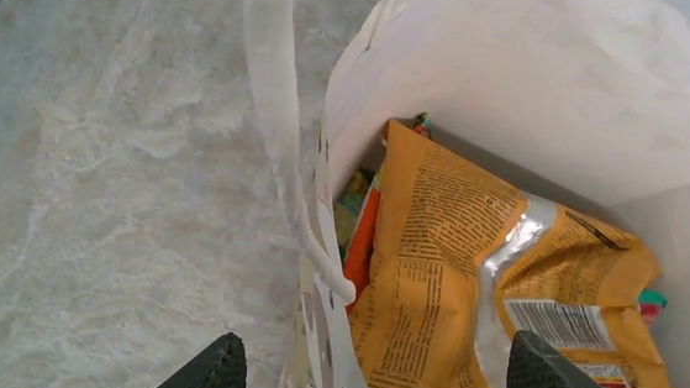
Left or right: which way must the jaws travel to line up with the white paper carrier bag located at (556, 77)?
Confirmed: right.
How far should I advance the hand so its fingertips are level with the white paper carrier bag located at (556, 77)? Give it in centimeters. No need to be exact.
Around 12 centimeters forward.
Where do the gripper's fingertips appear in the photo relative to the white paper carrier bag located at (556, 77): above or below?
In the photo, the gripper's fingertips are below the white paper carrier bag located at (556, 77).
